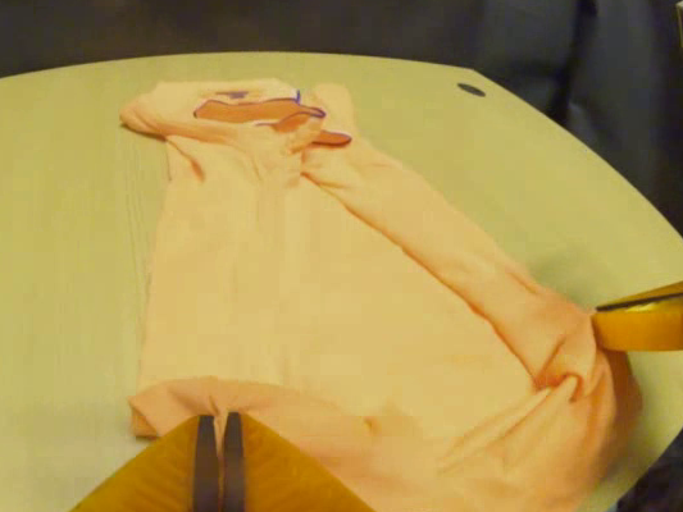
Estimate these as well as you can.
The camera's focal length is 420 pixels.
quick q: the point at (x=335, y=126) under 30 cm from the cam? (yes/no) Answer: no
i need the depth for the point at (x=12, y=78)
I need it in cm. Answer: 42.6 cm
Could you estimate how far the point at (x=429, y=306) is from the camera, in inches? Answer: 11.0 in
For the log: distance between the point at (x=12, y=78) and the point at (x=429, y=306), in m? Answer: 0.675 m
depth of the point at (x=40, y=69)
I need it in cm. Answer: 46.2 cm
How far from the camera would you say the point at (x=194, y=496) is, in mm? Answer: 84 mm
